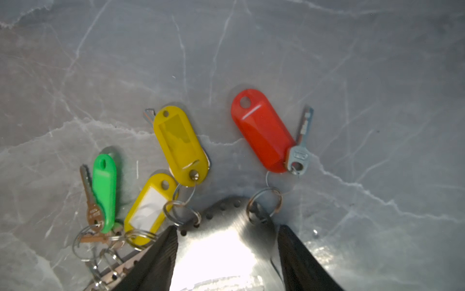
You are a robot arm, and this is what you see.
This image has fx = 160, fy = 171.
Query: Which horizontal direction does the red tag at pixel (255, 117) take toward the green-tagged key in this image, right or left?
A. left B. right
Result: A. left
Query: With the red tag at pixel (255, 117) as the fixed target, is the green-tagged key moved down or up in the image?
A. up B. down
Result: A. up
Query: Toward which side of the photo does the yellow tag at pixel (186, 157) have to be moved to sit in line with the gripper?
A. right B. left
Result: A. right
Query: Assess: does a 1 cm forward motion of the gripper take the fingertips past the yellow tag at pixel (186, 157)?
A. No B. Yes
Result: A. No
